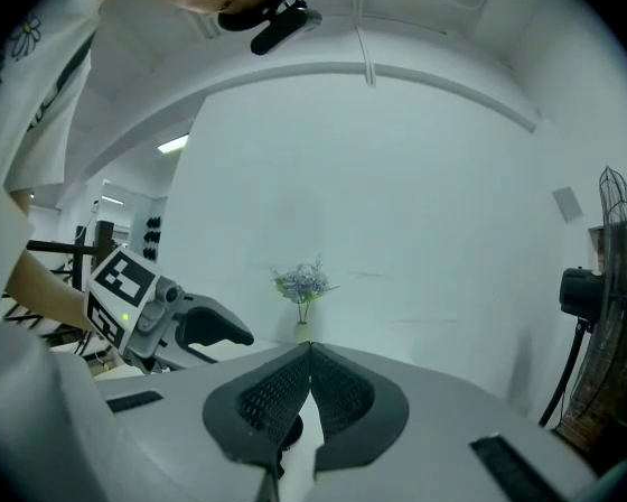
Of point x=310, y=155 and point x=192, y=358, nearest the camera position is point x=192, y=358.
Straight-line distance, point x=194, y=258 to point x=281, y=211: 0.438 m.
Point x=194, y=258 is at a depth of 0.651 m.
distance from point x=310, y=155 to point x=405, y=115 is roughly 0.518 m
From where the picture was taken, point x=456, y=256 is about 0.539 m away.
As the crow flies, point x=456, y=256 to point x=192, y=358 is 0.798 m.
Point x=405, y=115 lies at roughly 0.640 m from the camera.
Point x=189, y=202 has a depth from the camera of 0.702 m.
